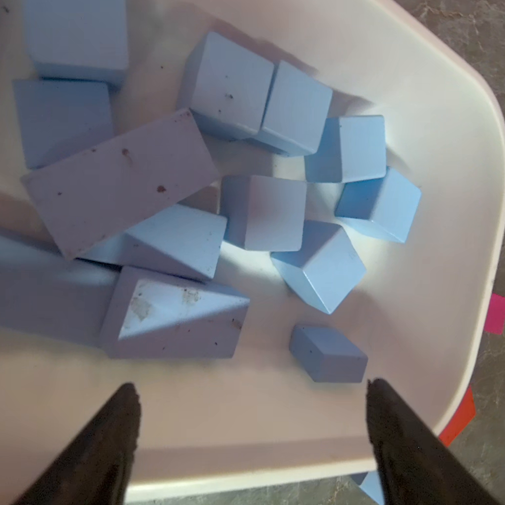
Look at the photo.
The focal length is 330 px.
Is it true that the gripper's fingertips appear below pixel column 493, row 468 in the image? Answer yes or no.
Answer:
No
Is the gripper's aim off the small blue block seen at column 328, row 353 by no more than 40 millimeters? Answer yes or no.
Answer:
No
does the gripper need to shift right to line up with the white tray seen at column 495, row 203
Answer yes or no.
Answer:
Yes
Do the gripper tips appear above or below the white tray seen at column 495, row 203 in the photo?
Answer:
Below
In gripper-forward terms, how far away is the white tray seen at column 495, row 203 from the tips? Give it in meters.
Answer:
0.086 meters
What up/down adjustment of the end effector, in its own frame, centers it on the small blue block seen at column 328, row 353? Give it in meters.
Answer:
0.045 meters down
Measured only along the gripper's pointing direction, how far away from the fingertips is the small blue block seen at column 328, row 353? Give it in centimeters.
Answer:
5.4 centimeters
